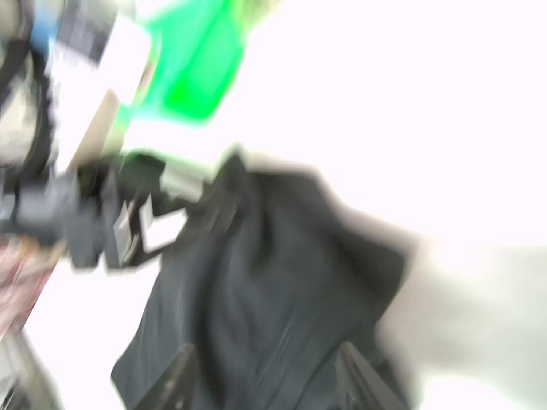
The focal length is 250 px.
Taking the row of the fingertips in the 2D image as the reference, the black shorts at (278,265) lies above it.
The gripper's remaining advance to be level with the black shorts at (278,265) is 10 centimetres.
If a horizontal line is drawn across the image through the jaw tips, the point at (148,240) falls above it.
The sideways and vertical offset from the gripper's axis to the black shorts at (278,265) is 1 centimetre right and 4 centimetres down.
